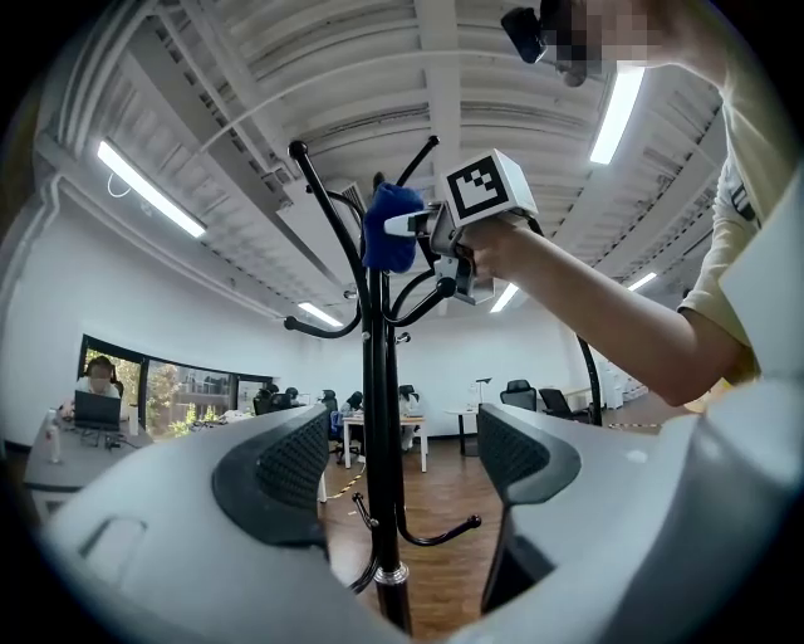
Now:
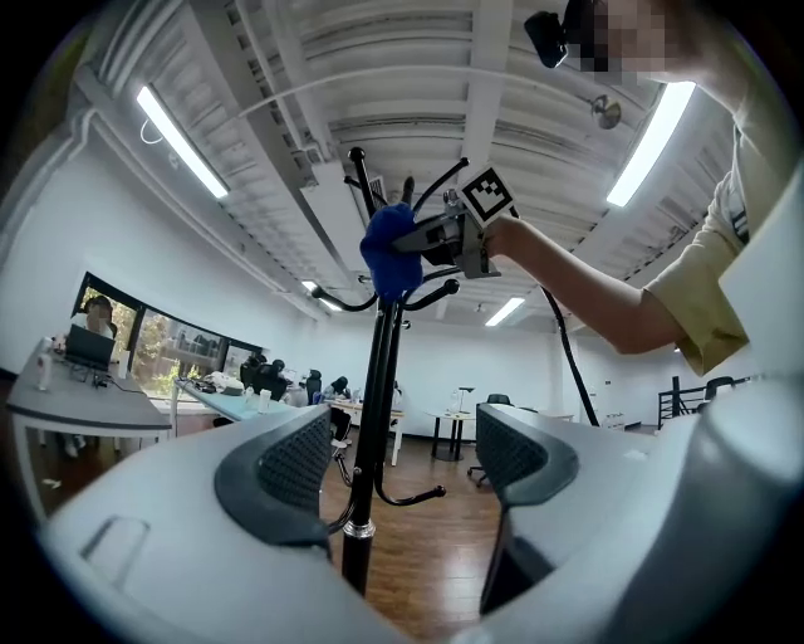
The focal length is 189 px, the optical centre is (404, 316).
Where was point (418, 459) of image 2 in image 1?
[448, 460]
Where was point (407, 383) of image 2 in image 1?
[422, 385]
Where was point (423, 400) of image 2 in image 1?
[442, 400]
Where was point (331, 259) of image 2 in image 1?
[322, 277]
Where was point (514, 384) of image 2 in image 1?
[531, 365]
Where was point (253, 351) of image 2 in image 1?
[263, 382]
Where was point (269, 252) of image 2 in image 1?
[261, 281]
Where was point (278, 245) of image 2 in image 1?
[268, 273]
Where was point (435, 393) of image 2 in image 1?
[451, 390]
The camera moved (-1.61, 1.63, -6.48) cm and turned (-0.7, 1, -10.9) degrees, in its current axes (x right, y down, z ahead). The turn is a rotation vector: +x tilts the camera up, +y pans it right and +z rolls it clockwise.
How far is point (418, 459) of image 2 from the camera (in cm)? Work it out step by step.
Same point in image 1: (448, 460)
Lens distortion: too large to triangulate
Depth ≈ 250.1 cm
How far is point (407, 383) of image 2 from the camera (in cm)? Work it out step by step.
Same point in image 1: (422, 385)
Lens distortion: small
Corrected for the turn = (422, 385) rotated by (0.7, -1, 10.9) degrees = (406, 384)
Parallax in x = 406 - 407 = -1 px, too small to triangulate
Depth ≈ 376.8 cm
